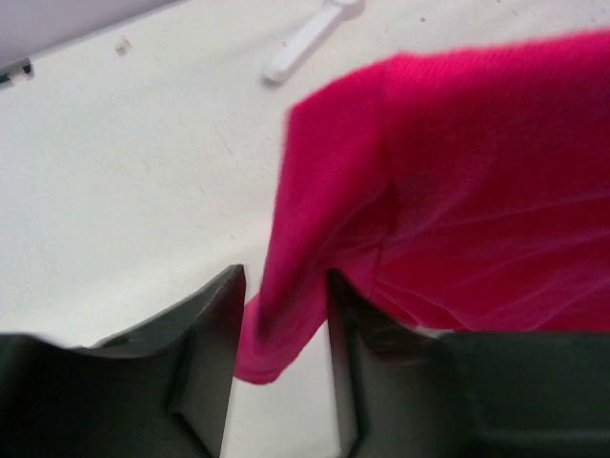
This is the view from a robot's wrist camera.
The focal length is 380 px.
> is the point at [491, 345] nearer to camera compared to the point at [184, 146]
Yes.
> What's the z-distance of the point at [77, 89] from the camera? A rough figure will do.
582 mm from the camera.
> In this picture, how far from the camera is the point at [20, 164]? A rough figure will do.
546 mm or so.
